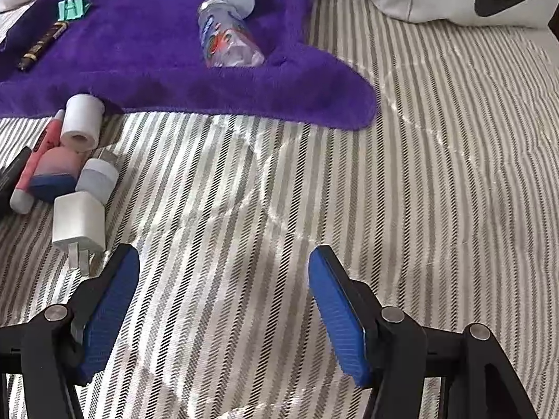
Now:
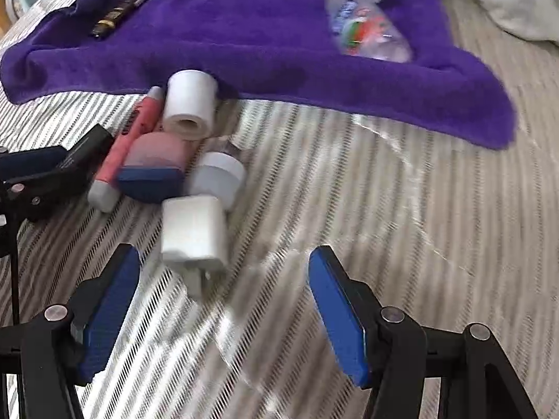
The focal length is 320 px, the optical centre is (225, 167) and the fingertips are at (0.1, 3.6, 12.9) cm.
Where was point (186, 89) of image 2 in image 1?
[76, 110]
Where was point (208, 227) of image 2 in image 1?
[82, 215]
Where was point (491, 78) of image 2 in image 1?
[337, 66]
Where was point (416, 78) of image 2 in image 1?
[257, 77]
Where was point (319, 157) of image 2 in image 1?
[180, 155]
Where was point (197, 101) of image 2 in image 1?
[84, 119]
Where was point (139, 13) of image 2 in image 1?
[56, 45]
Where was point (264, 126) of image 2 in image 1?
[139, 134]
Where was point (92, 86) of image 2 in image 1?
[17, 113]
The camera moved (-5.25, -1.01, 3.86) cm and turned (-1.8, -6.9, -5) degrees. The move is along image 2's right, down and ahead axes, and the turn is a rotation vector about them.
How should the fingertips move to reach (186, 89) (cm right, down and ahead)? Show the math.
Match in image 1: (76, 110)
Lens distortion: too large to triangulate
Estimated depth: about 17.3 cm
Right of the camera = (x - centre x) * depth / focal length = (186 - 225) * 17.3 / 320 = -2.1 cm
Down from the camera = (y - centre y) * depth / focal length = (89 - 167) * 17.3 / 320 = -4.2 cm
From the fingertips = (right, down, depth) - fingertips = (-2.1, -4.2, 17.3) - (0.1, 3.6, 12.9) = (-2.2, -7.8, 4.4) cm
Between the fingers? no
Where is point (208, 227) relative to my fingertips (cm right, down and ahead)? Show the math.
Match in image 1: (82, 215)
Lens distortion: too large to triangulate
Estimated depth: about 12.9 cm
Right of the camera = (x - centre x) * depth / focal length = (208 - 225) * 12.9 / 320 = -0.7 cm
Down from the camera = (y - centre y) * depth / focal length = (227 - 167) * 12.9 / 320 = 2.4 cm
From the fingertips = (right, down, depth) - fingertips = (-0.7, 2.4, 12.9) - (0.1, 3.6, 12.9) = (-0.8, -1.2, 0.0) cm
Between the fingers? maybe
